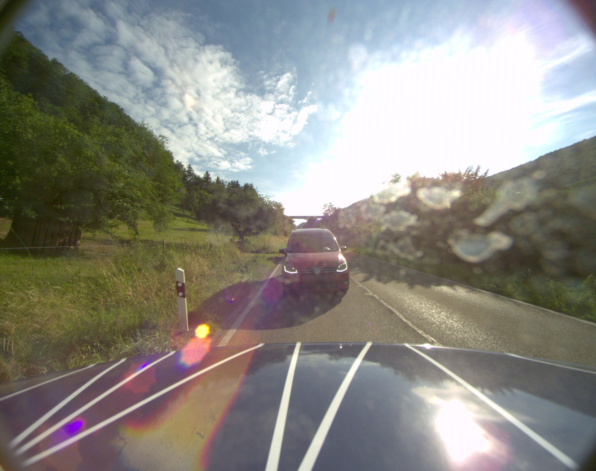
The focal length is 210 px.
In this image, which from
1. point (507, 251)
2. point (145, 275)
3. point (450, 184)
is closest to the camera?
point (145, 275)

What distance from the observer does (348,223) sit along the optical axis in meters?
36.5

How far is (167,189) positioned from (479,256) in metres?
55.1

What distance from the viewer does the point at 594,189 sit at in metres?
7.04

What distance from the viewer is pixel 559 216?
24.2 feet

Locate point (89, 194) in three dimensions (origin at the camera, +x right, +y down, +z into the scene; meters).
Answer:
(-7.78, -1.61, 7.76)

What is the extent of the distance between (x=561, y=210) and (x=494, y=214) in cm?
243

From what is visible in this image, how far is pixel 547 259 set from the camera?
822 cm

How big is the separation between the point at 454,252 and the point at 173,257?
15265 mm

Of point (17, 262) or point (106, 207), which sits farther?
point (106, 207)

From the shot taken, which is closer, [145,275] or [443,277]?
[145,275]

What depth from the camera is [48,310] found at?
3082mm

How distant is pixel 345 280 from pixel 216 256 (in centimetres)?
751

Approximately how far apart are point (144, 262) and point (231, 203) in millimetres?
15364

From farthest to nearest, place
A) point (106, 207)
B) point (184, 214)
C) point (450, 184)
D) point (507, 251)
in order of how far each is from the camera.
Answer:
1. point (184, 214)
2. point (450, 184)
3. point (507, 251)
4. point (106, 207)

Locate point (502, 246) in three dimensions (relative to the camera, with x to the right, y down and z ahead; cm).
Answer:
(982, 40, 1011)

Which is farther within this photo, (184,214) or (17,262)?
(184,214)

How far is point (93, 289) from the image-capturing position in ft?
15.3

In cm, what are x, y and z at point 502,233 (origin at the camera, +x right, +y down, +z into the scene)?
(955, -21, 982)

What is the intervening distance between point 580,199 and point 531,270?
3040mm

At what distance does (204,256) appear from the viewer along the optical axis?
10.2 metres

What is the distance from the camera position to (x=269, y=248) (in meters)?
20.9

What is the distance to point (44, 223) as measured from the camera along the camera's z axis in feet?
25.5
